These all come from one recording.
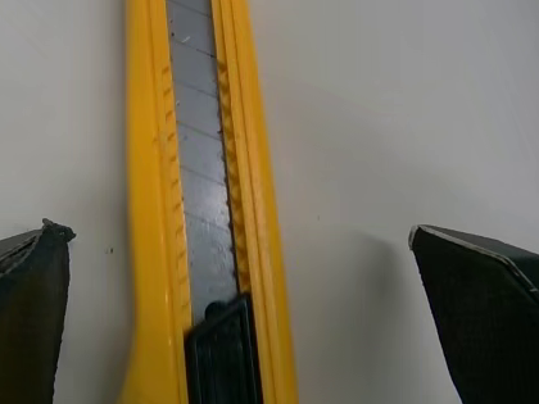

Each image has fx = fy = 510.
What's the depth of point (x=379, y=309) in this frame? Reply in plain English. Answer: Roughly 11.6 cm.
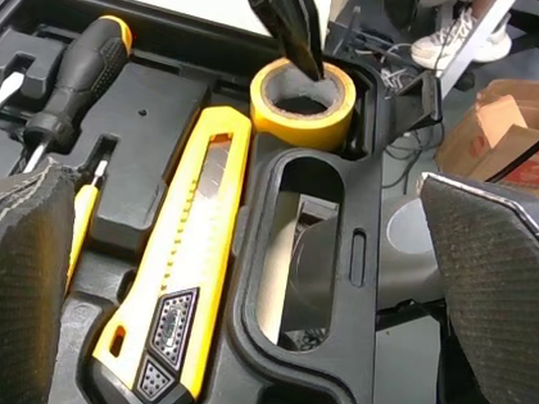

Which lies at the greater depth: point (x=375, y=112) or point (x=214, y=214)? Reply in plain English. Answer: Point (x=375, y=112).
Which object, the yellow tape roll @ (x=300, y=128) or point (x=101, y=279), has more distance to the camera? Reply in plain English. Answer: The more distant is the yellow tape roll @ (x=300, y=128).
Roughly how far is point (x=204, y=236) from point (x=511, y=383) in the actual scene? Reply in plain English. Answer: My estimate is 12.4 cm.
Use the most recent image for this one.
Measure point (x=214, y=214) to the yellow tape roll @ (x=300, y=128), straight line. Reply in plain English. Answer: 5.6 cm or so.
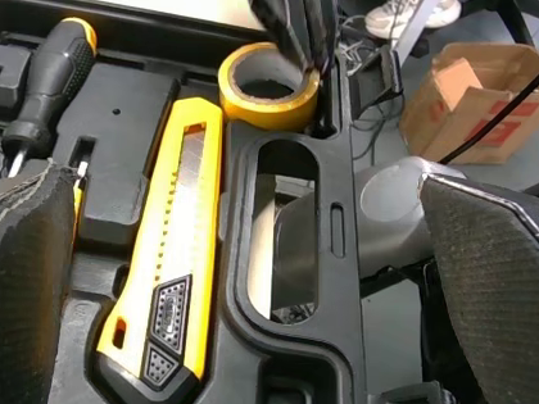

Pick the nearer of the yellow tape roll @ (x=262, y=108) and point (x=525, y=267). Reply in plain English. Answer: Point (x=525, y=267) is closer to the camera.
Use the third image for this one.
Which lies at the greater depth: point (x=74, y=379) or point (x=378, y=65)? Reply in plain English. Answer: point (x=378, y=65)
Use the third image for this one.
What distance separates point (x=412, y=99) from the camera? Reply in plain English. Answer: The depth is 122.3 cm.
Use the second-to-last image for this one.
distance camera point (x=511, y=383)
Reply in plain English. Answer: It's 7.7 cm away.
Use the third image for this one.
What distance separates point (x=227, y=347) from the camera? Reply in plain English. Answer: Depth: 16.6 cm.
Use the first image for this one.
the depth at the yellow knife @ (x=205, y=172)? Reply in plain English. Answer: It's about 10.8 cm away.
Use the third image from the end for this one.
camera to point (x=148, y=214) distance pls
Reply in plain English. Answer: Around 10.3 cm.
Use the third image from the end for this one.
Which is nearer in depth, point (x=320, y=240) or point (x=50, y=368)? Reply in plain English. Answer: Point (x=50, y=368) is nearer.
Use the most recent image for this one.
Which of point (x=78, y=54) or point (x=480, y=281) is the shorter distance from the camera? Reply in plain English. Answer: Point (x=480, y=281), it seems.
